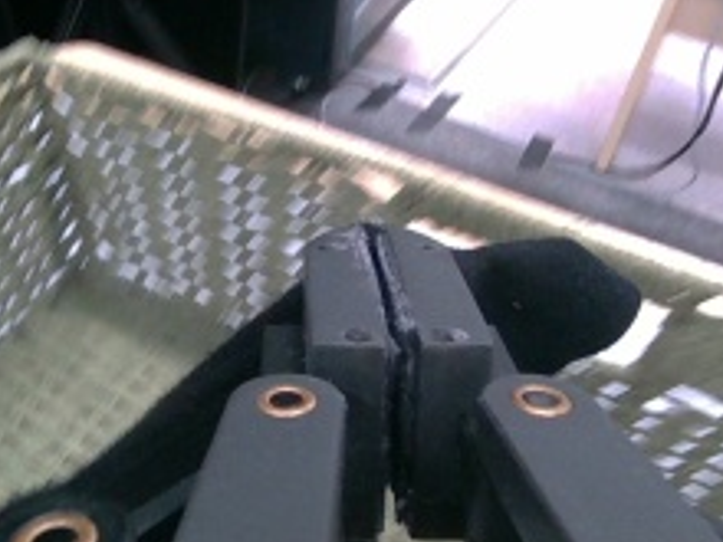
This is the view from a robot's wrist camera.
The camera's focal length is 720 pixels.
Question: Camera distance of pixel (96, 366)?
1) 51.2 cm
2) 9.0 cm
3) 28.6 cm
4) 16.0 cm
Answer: 3)

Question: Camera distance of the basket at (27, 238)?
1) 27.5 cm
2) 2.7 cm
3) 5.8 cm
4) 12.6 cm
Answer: 1)

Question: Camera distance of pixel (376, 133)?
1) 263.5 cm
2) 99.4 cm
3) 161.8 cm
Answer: 3)

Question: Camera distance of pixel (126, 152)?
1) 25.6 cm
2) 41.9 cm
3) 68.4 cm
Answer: 1)

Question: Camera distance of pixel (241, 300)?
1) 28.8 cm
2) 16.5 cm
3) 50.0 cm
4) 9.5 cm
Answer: 1)

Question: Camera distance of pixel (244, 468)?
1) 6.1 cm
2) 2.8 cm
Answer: 1)

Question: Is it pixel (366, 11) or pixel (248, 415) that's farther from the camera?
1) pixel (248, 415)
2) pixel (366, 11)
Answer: 2)

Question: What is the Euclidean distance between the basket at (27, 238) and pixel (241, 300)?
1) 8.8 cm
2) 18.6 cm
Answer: 1)

